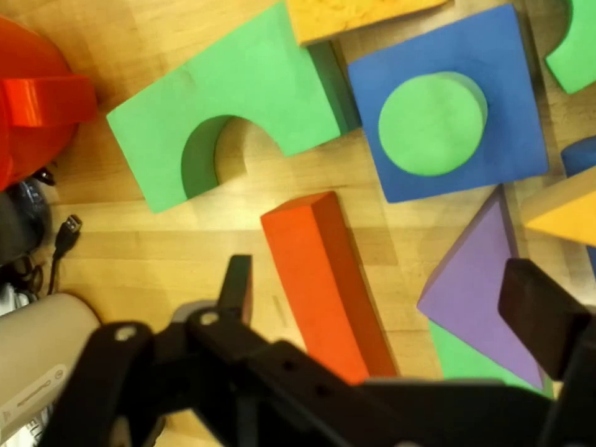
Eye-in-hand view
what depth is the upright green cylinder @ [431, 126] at roughly 6.7 inches
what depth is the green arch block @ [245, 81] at roughly 9.9 inches
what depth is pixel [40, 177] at roughly 15.9 inches
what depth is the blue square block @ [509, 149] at roughly 7.9 inches
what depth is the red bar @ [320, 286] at roughly 10.7 inches
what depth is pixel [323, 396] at roughly 3.2 inches
